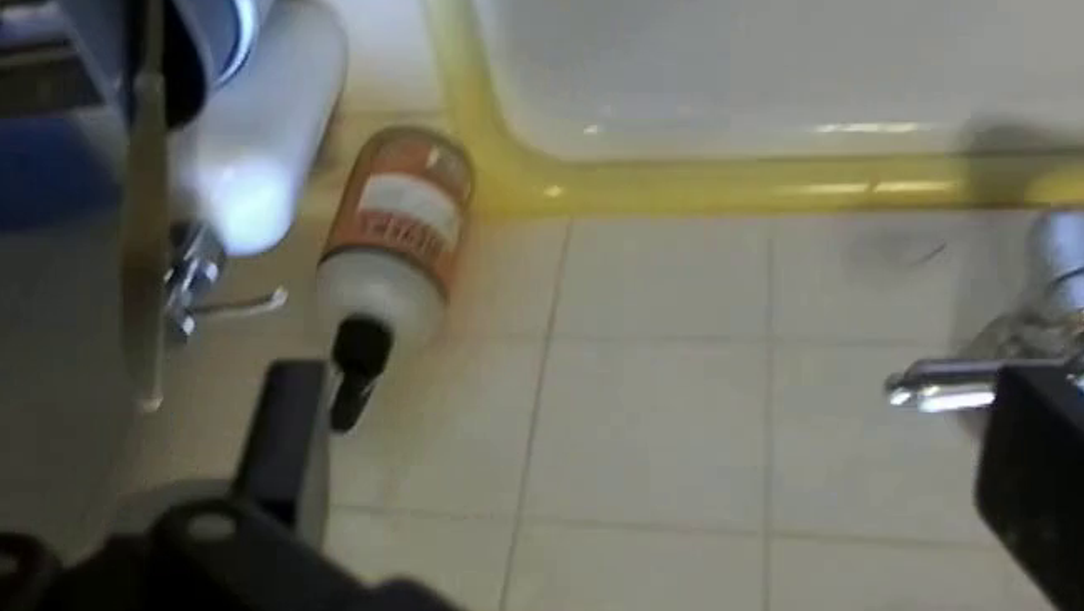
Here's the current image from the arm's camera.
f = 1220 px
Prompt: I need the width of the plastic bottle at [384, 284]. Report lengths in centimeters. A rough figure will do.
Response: ~6 cm

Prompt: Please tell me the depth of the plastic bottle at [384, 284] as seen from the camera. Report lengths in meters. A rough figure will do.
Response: ~0.59 m

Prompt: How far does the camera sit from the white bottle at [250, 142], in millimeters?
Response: ~544 mm

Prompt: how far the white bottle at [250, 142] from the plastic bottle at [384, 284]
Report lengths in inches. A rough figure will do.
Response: ~4 in

